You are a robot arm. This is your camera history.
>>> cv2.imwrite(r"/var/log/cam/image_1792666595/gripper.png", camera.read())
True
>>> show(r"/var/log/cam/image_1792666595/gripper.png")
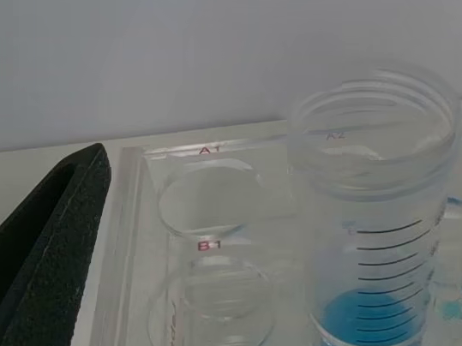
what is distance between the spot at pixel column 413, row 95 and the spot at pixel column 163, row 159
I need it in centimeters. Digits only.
12.8
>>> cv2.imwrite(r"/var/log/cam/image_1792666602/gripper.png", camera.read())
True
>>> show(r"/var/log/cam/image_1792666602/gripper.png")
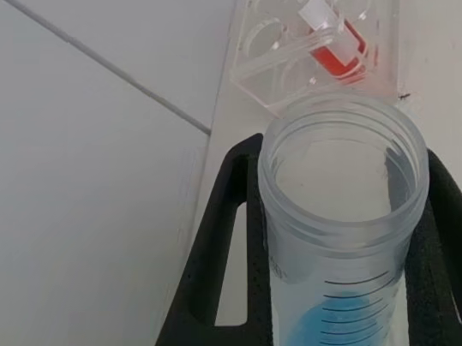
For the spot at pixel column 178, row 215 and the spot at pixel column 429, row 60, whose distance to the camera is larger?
spot at pixel column 178, row 215
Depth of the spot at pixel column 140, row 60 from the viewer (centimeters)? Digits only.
44.7
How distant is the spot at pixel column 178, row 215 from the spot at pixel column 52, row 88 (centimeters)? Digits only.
13.2
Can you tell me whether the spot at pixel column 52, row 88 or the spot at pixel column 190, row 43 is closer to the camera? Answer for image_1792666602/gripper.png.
spot at pixel column 52, row 88
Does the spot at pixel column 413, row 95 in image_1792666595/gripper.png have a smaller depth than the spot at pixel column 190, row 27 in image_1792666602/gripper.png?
yep
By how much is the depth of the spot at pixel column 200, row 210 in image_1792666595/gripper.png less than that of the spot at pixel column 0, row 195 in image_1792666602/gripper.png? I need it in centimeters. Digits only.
9.6
